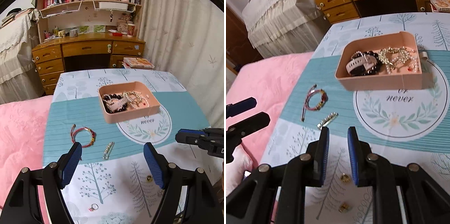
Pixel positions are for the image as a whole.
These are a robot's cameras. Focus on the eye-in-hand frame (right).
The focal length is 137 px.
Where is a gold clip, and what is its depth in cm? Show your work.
Pixel: (327, 119)
Edge pixels: (317, 127), (337, 113)
Span in pixels = √((337 − 317)² + (127 − 113)²) = 24 px
Actual span ≈ 5.5 cm
Depth = focal length × actual span ÷ span in pixels = 137 × 5.5 ÷ 24 = 31.4 cm
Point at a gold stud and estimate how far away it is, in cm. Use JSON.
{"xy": [345, 178], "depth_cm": 20.8}
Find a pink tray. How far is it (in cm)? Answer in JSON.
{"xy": [382, 82], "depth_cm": 24.8}
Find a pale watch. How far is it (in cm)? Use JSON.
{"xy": [359, 64], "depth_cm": 27.5}
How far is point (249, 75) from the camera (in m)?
1.190
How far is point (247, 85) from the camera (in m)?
1.075
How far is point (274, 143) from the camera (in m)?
0.340
